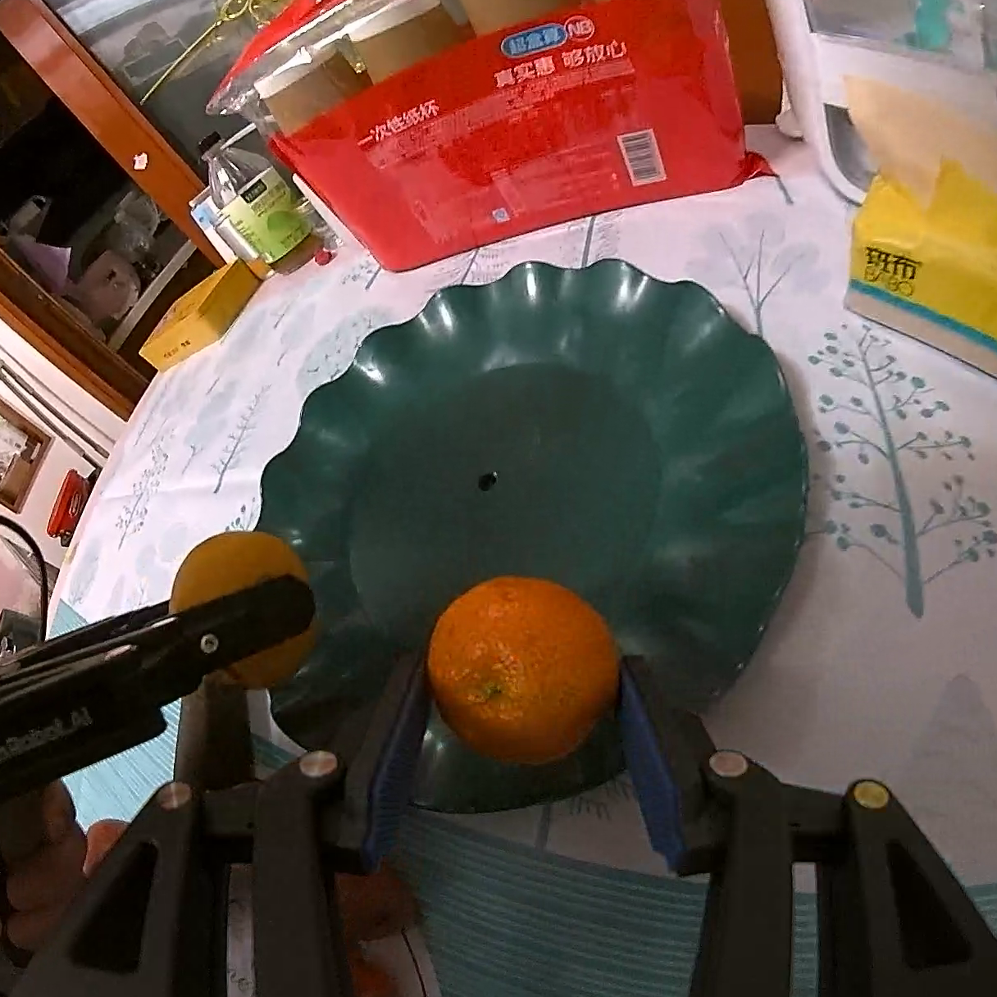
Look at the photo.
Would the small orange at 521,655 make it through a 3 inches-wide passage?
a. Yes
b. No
a

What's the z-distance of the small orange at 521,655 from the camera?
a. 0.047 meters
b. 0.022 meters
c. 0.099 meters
c

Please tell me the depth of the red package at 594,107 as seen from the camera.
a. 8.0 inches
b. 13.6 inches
a

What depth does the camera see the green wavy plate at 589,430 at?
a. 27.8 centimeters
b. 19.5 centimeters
b

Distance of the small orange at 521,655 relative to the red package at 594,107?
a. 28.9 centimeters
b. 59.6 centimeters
a

